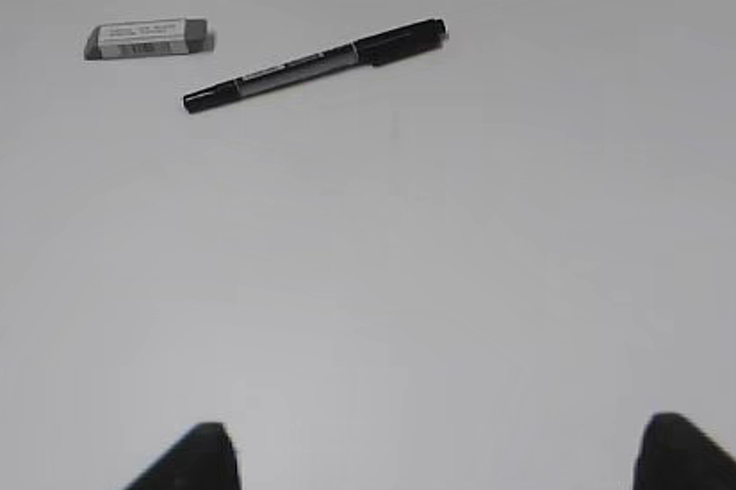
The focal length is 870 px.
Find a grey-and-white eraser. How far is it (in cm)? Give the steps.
Location: (173, 36)
Opposite edges: (85, 42), (208, 34)
Size in the image = sqrt((208 - 85)^2 + (42 - 34)^2) = 123 px
Physical size ≈ 6.3 cm
Distance from the camera = focal length * physical size / size in the image = 870 * 6.3 / 123 = 44.6 cm
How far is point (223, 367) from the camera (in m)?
0.37
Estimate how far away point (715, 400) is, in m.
0.36
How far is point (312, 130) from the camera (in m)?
0.43
